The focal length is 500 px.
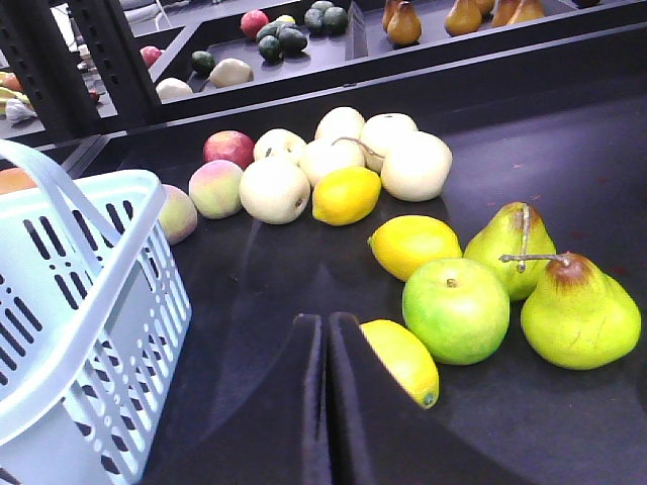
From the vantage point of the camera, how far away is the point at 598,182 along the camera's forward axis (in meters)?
0.558

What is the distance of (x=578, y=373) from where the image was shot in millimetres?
369

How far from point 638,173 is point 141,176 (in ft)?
1.714

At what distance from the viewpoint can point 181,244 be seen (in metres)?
0.632

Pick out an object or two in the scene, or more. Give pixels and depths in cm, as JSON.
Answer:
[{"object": "basket", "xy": [111, 273], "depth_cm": 32.6}, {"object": "lemon", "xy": [404, 363], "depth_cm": 34.9}]

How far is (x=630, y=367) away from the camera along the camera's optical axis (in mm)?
364

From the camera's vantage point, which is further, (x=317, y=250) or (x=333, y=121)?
(x=333, y=121)

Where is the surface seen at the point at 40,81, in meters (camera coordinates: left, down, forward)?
(0.448, -0.235, 0.805)

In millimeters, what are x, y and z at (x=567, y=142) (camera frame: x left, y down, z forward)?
(-314, -109, 641)

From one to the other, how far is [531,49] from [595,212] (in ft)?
1.124

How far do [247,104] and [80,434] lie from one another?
691 mm

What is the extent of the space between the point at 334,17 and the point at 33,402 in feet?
4.129

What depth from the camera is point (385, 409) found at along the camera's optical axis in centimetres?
7.7

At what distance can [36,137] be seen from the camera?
3.087ft

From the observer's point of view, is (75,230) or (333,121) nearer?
(75,230)

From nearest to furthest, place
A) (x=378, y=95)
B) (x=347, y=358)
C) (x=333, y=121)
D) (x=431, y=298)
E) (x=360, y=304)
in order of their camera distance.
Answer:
1. (x=347, y=358)
2. (x=431, y=298)
3. (x=360, y=304)
4. (x=333, y=121)
5. (x=378, y=95)

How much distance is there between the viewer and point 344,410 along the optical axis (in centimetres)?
7.9

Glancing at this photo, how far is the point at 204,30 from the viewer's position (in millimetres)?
1496
